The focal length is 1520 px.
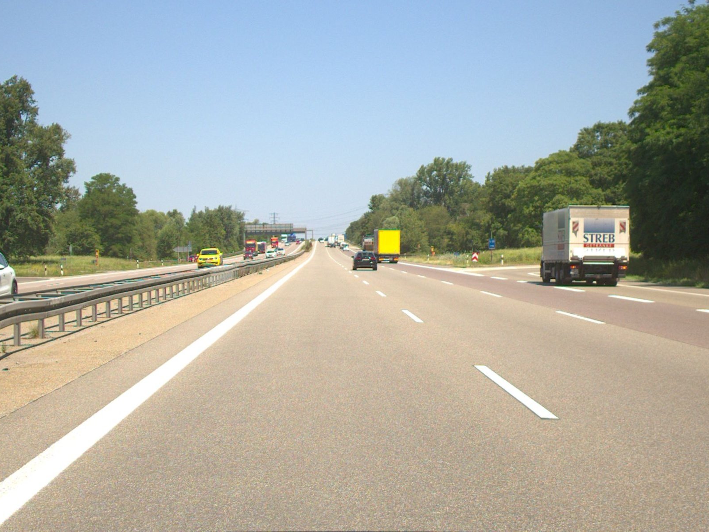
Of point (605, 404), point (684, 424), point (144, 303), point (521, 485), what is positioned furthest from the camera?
point (144, 303)

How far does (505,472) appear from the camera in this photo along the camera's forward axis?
10.5m

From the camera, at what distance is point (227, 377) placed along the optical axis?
17.9 meters

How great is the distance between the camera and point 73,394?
51.0ft

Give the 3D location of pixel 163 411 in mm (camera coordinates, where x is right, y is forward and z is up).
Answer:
(-1780, 14112, -1341)

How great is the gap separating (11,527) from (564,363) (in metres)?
13.0

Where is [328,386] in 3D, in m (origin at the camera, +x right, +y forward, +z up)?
(-0.29, 16.83, -1.32)

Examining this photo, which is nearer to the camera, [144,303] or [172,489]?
[172,489]

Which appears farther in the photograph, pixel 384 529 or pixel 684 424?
pixel 684 424

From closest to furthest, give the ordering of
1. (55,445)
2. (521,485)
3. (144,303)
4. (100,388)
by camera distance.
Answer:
(521,485) < (55,445) < (100,388) < (144,303)

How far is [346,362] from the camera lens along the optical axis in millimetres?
19984

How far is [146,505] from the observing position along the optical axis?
894 cm

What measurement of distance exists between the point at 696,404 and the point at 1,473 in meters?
7.63

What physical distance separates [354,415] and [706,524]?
5.74 metres

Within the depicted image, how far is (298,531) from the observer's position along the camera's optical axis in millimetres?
8197

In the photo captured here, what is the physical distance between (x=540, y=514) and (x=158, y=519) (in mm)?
2211

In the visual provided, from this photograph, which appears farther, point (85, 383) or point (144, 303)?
point (144, 303)

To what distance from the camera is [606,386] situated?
17077mm

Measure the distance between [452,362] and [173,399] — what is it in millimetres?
5848

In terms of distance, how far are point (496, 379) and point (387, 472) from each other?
7545mm

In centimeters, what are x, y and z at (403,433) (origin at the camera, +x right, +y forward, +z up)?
(40, 1260, -138)

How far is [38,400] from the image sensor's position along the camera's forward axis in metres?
15.1

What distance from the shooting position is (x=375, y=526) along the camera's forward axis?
8.39m
